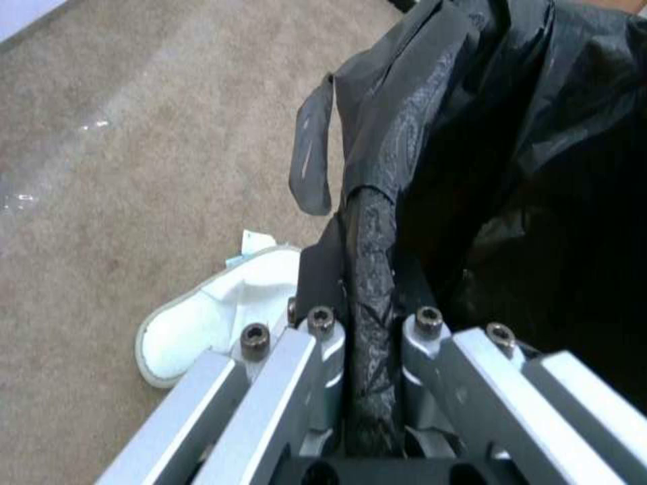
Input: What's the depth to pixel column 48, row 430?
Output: 35.4 cm.
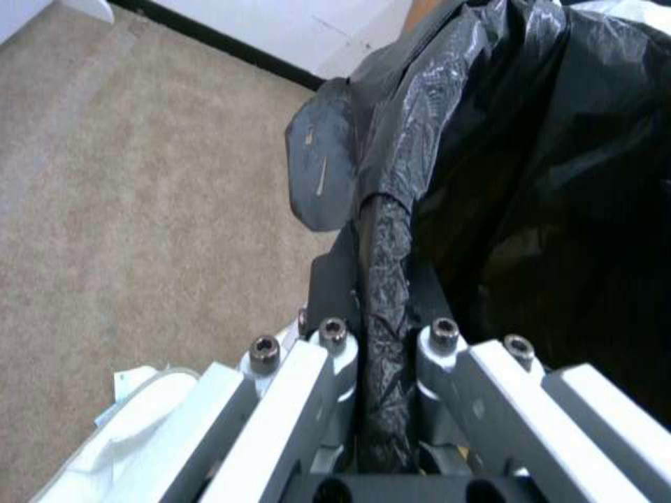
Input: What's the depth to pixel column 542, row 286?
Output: 19.7 cm.
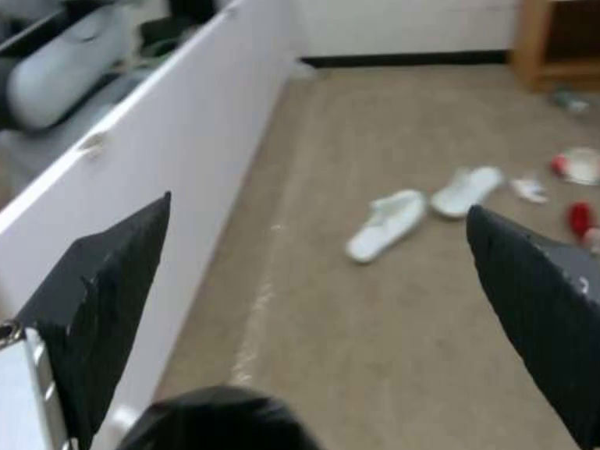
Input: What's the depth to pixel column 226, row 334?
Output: 88.1 cm.
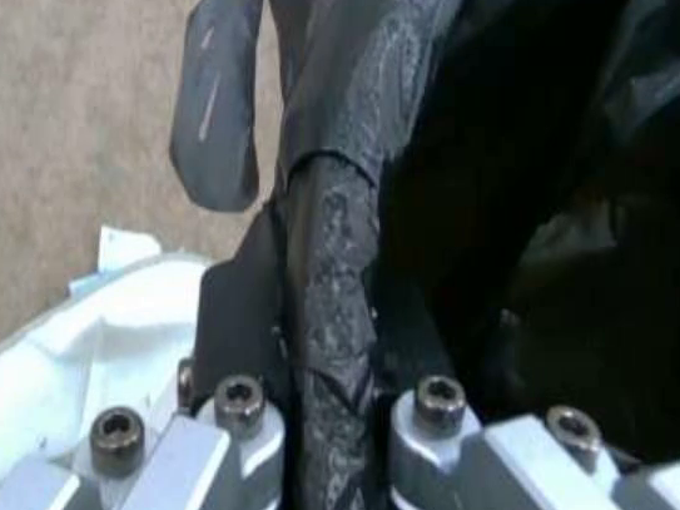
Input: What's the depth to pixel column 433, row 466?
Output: 8.9 cm.
